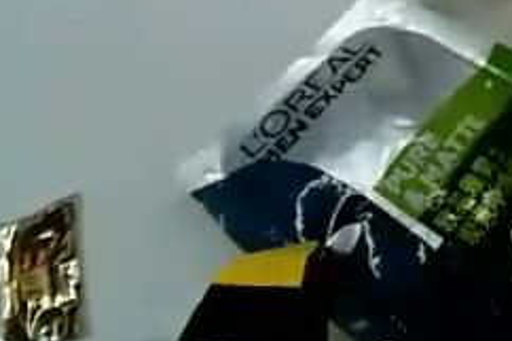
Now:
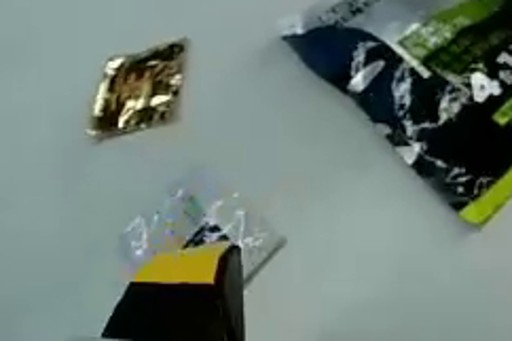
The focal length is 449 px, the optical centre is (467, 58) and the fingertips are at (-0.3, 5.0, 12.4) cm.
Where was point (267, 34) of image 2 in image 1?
[174, 189]
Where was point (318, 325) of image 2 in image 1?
out of view
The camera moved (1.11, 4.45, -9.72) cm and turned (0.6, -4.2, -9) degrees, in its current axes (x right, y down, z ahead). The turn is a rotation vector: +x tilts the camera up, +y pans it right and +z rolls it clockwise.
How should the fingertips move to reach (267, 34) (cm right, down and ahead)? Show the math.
In image 1: (174, 189)
Lens distortion: too large to triangulate
Depth by eye ≈ 24.1 cm
Right of the camera ≈ -11.6 cm
Down from the camera ≈ -1.3 cm
From the fingertips = (right, down, depth) − fingertips = (-11.6, -1.3, 24.1) − (-0.3, 5.0, 12.4) = (-11.3, -6.3, 11.7) cm
If I closed now, would that point be between the fingertips? no
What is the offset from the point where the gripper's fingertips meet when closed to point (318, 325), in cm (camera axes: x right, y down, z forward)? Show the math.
In image 1: out of view, so can't triangulate
Depth by eye ≈ 14.1 cm
Right of the camera ≈ -5.7 cm
Down from the camera ≈ 10.1 cm
From the fingertips = (right, down, depth) − fingertips = (-5.7, 10.1, 14.1) − (-0.3, 5.0, 12.4) = (-5.4, 5.1, 1.7) cm
If I closed now, would that point be between the fingertips? no
